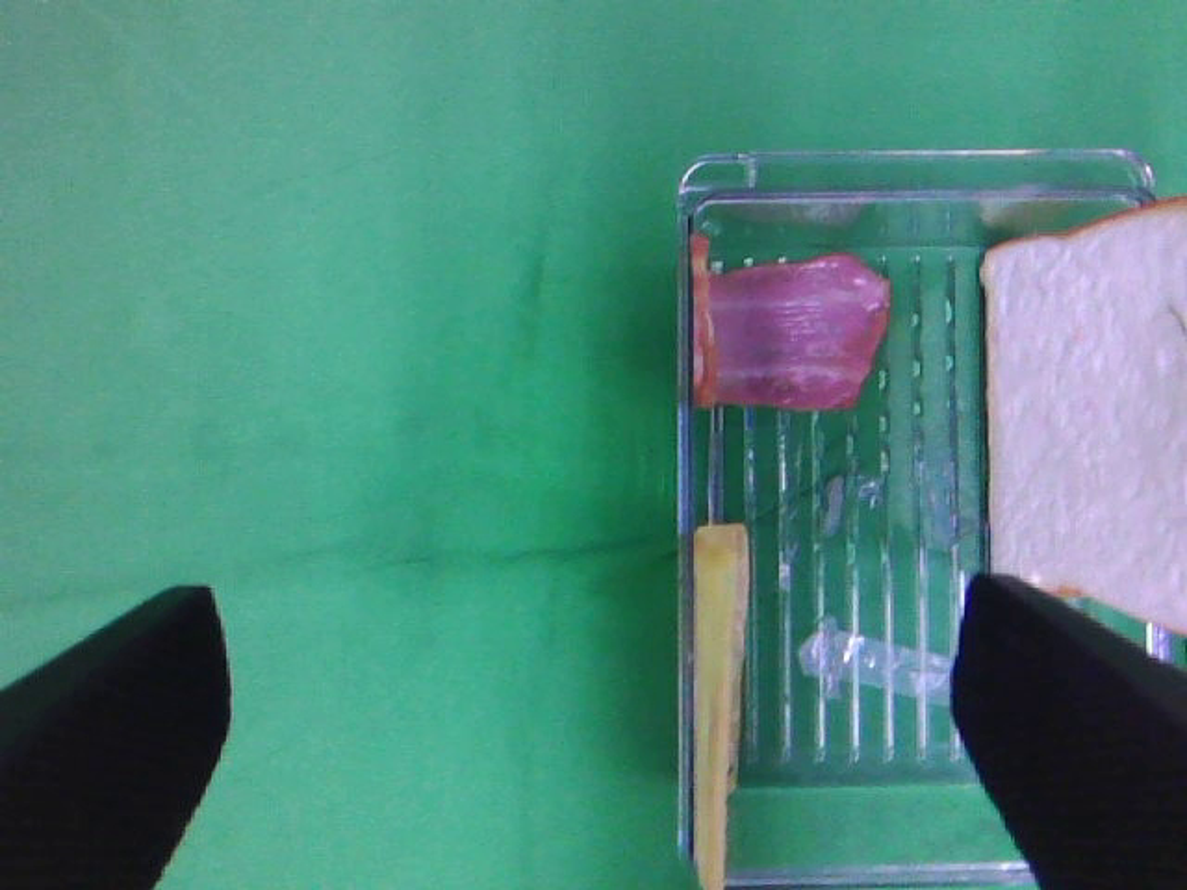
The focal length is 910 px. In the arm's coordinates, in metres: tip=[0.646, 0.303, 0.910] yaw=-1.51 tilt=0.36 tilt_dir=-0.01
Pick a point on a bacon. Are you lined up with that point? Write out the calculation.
Bacon: pixel (789, 332)
Spot straight below the gripper: (564, 500)
Gap right in the picture ≈ 0.072 m
Gap up in the picture ≈ 0.056 m
Picture right, in the arm's axes = (cos(yaw), sin(yaw)) = (cos(-1.51), sin(-1.51)) = (0.061, -0.998)
Picture up, in the arm's axes = (-sin(yaw), cos(yaw)) = (0.998, 0.061)
Move = gap right × picture right + gap up × picture up = 0.072 × (0.061, -0.998) + 0.056 × (0.998, 0.061) = (0.060, -0.068) m
Goal = tip + move = (0.646, 0.303) + (0.060, -0.068) = (0.706, 0.235) m
Distance to move = √(0.060² + (-0.068)²) = 0.091 m
Lined up (within 0.02 m)? 0.091 ≥ 0.02, so no
